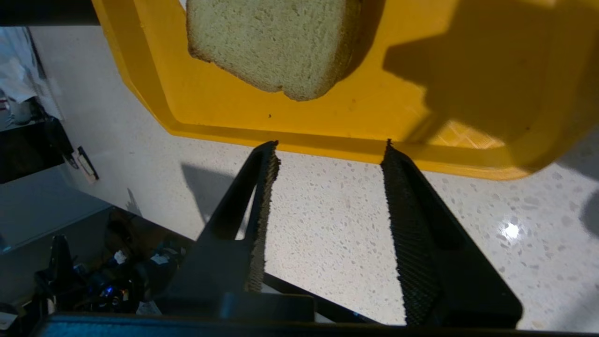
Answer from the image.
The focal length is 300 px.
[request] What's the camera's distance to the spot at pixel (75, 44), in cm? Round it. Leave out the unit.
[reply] 44
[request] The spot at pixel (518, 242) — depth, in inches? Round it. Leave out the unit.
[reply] 7
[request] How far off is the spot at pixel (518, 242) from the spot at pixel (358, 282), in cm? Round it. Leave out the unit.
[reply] 14
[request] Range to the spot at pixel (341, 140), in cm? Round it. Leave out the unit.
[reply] 21
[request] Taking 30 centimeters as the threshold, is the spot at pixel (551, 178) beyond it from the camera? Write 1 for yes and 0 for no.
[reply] 0
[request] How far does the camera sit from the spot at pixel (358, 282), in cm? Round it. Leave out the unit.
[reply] 27
